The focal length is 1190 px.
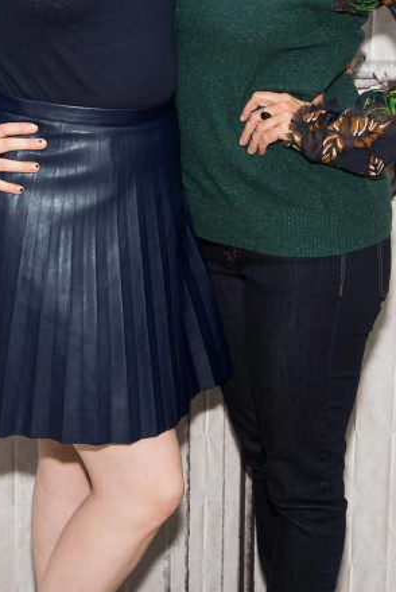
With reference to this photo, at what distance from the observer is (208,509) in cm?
246

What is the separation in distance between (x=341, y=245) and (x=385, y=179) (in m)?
0.18

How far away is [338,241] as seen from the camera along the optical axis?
6.31ft

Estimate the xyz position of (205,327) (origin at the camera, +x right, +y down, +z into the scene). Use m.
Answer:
(0.01, 0.05, 2.02)

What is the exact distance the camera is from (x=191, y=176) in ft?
6.46

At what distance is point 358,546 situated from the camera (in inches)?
99.2

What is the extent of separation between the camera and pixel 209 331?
2.03 metres

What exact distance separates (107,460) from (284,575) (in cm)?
41

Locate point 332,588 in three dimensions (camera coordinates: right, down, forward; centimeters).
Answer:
(24, 51, 215)

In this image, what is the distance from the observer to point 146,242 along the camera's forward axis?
74.1 inches

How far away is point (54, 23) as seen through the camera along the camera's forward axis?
1754mm

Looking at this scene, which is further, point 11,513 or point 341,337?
point 11,513

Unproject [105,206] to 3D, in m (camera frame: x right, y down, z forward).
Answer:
(-0.14, -0.14, 1.84)

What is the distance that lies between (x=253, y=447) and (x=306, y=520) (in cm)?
17

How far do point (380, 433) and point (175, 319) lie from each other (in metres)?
0.69

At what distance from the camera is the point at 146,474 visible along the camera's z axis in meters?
1.95

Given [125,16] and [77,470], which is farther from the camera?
[77,470]

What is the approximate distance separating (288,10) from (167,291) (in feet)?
1.59

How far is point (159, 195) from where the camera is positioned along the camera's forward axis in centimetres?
190

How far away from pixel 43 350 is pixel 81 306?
9 centimetres
